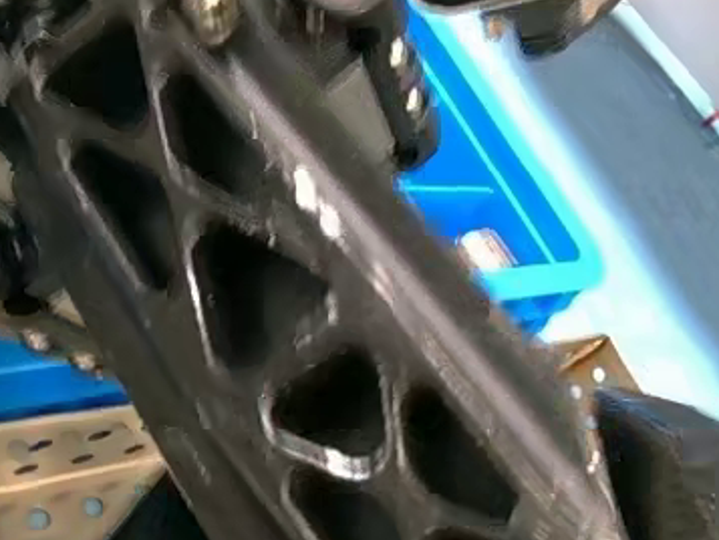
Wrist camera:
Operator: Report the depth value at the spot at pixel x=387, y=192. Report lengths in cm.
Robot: 6.3
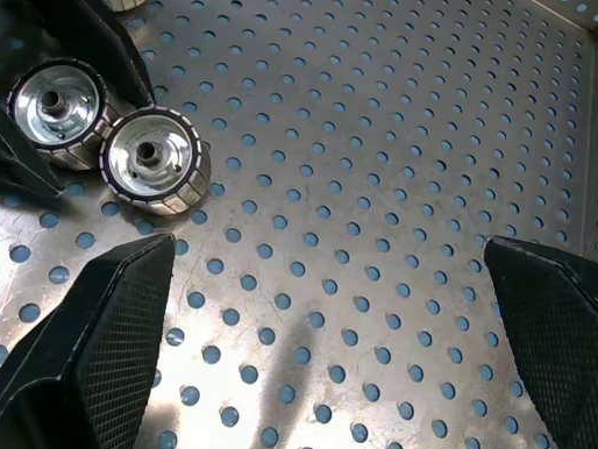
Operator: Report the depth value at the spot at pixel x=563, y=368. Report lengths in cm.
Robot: 7.7
